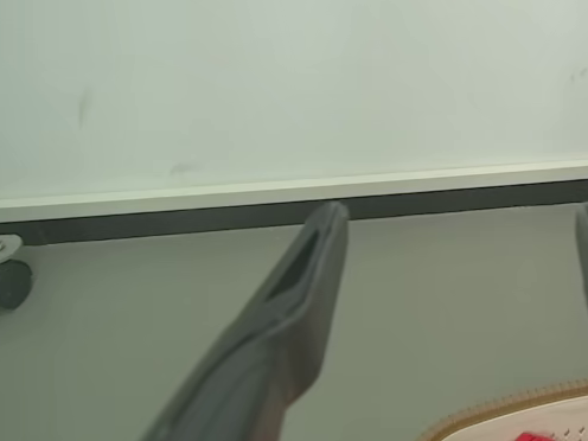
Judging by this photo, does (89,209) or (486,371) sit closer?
(486,371)

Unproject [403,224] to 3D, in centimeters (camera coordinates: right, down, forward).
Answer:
(14.4, 0.7, 75.6)

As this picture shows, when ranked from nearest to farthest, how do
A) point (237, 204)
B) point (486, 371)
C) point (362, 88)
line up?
1. point (486, 371)
2. point (362, 88)
3. point (237, 204)

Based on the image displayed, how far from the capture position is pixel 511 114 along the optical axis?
25.97 inches

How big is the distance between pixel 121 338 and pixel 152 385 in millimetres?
76

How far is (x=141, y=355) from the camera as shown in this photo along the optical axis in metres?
0.66

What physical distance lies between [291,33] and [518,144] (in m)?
0.31

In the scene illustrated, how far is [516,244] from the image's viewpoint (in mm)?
701

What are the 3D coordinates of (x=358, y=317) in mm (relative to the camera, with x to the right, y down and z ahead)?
(74, 111, 658)

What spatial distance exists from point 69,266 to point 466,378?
48.8 cm

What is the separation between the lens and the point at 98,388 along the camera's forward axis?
2.099 ft

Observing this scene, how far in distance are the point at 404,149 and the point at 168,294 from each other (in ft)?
1.05

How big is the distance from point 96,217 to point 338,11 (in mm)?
388

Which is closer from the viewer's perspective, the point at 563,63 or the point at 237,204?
the point at 563,63

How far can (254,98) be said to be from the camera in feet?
2.20

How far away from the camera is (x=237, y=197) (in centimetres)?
74.2

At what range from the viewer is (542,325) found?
23.91 inches

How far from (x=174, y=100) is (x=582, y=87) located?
47.1 centimetres

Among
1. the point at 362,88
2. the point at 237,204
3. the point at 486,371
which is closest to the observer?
the point at 486,371

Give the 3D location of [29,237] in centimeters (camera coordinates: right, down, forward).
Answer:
(-30.6, 2.0, 78.6)

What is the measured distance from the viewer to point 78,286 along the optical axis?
0.74 m

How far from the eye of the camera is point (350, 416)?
57.3 cm

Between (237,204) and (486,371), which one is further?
(237,204)
